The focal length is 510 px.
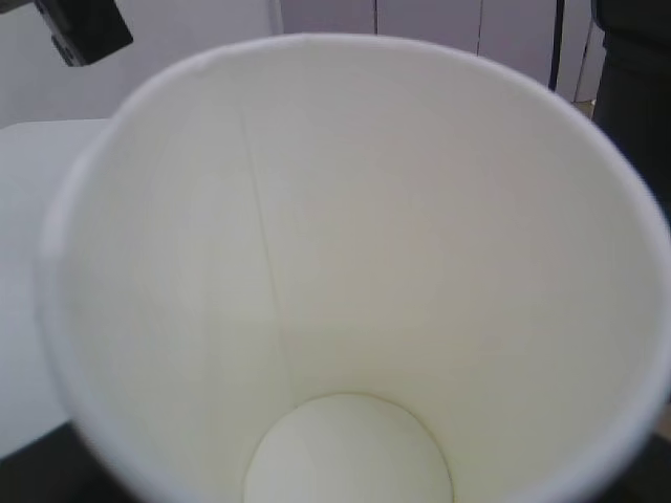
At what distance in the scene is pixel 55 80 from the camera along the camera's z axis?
2.282ft

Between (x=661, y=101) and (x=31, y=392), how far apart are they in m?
0.417

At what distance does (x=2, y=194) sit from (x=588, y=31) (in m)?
1.603

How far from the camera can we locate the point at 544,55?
5.203 ft

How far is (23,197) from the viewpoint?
503mm

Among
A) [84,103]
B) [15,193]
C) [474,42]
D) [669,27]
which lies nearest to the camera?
[669,27]

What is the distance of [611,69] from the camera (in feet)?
1.085

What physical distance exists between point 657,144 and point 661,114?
20 mm

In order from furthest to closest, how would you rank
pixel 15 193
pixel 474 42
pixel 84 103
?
pixel 474 42 → pixel 84 103 → pixel 15 193

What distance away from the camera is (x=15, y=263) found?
423 millimetres

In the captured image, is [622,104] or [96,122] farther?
[96,122]

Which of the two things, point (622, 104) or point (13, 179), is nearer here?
point (622, 104)

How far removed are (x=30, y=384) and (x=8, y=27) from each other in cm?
49.8

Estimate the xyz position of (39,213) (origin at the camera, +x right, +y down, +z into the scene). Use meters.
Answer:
(-0.273, -0.020, 0.479)

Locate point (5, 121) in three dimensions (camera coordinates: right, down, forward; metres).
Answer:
(-0.413, -0.142, 0.652)

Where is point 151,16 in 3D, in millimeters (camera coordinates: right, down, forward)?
(-287, -340, 811)

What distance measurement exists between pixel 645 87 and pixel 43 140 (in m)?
0.596

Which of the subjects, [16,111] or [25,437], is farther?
[16,111]

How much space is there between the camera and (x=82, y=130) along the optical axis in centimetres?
61.5

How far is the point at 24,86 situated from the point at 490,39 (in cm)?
130.6

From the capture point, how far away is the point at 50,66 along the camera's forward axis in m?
0.688

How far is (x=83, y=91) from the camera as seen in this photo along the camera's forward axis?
0.729m

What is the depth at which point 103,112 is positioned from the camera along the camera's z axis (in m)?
0.750
